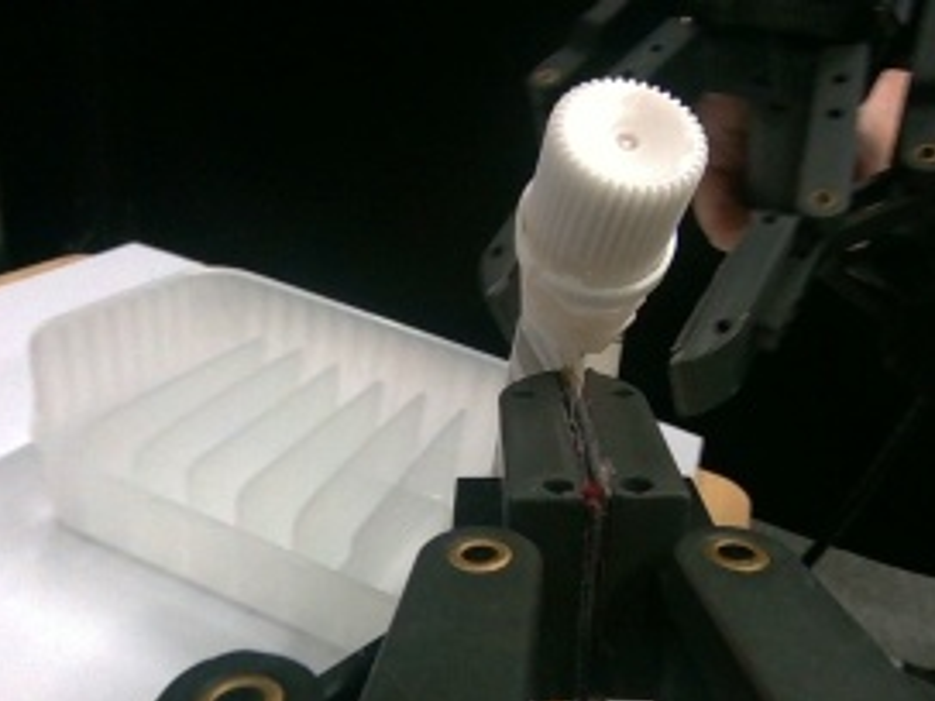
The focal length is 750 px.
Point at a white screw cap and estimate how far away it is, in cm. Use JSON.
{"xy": [623, 170], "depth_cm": 7.7}
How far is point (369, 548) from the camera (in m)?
0.294
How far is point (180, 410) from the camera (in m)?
0.342
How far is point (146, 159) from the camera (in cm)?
131.0
